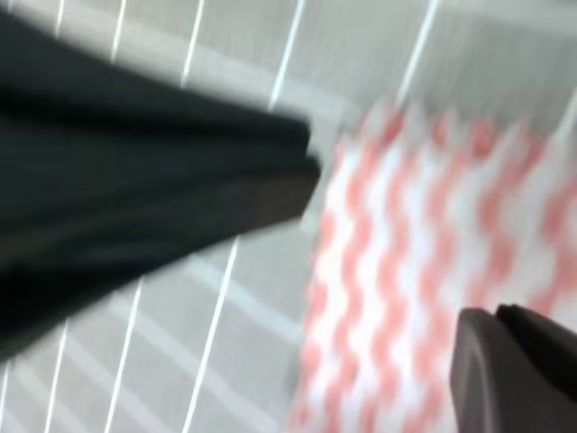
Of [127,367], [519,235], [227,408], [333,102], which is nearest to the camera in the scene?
[519,235]

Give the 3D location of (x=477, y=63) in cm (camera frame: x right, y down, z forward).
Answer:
(5.8, -4.9, 16.2)

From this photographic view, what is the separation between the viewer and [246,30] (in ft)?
0.691

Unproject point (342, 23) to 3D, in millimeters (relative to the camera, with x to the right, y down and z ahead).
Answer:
(21, -71, 186)

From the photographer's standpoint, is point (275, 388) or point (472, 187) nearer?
point (472, 187)

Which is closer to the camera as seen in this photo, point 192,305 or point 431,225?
point 431,225

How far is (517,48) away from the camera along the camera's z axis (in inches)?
6.10

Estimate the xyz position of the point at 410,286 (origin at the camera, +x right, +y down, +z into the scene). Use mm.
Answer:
(42, 17, 177)

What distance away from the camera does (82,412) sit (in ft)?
0.973

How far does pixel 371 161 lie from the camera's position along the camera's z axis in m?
0.182

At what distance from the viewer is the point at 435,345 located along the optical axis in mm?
173

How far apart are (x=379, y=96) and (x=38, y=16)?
20.8cm

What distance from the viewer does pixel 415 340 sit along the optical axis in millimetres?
178

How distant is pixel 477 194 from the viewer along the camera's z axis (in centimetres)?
16.3

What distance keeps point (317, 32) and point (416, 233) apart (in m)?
0.078

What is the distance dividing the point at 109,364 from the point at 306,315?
0.416 feet

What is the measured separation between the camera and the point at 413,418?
0.180 meters

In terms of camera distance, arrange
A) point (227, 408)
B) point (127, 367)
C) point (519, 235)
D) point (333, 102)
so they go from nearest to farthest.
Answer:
1. point (519, 235)
2. point (333, 102)
3. point (227, 408)
4. point (127, 367)

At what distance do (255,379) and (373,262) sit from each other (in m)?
0.074

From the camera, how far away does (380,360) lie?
0.610 feet

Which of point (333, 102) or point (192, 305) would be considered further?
point (192, 305)

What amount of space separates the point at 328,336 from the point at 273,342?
0.086ft
